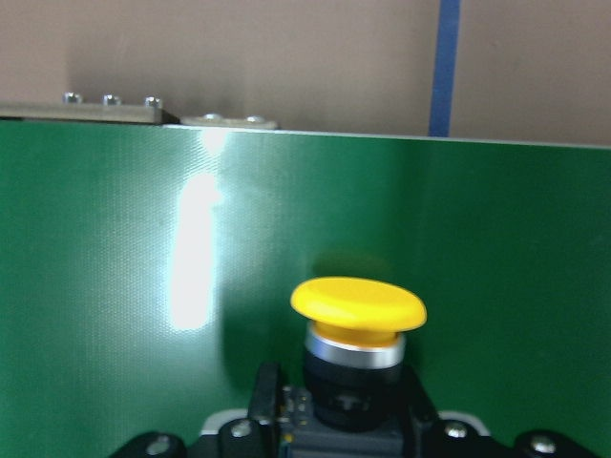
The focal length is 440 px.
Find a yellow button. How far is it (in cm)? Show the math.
Location: (361, 312)
Opposite edges: (291, 302), (425, 321)
Size in pixels = sqrt((425 - 291)^2 + (321 - 302)^2) = 135 px
Actual size: about 4.1 cm
Depth = focal length * actual size / size in pixels = 440 * 4.1 / 135 = 13.4 cm
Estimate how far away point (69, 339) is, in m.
0.160
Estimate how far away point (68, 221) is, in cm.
15.5
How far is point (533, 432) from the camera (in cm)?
10.6
